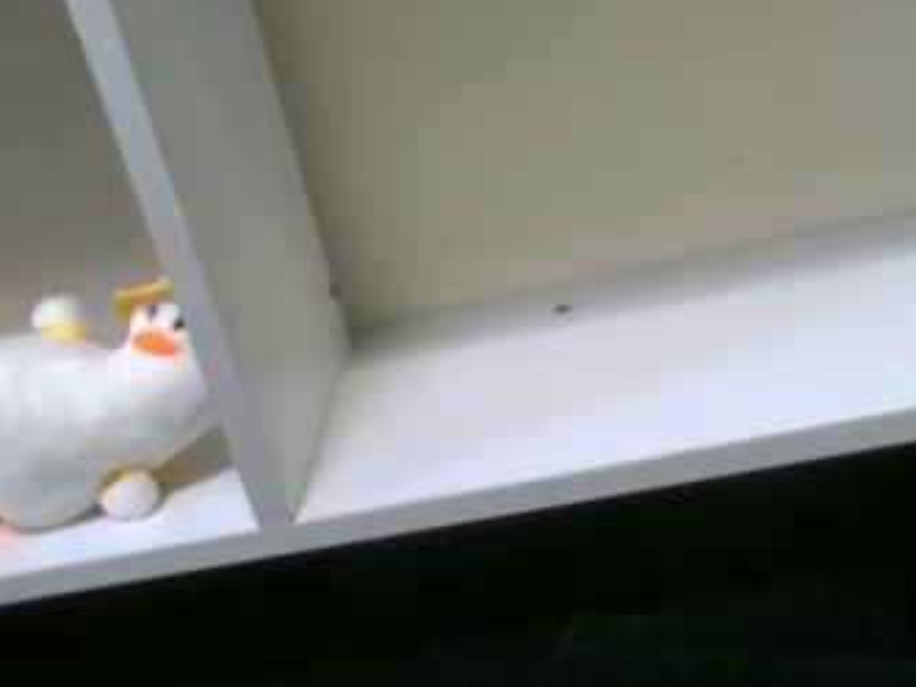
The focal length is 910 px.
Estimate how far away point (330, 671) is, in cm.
38.6
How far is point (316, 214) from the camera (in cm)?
46.8
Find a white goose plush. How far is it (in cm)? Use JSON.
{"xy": [73, 411], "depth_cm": 33.3}
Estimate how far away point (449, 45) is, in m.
0.434
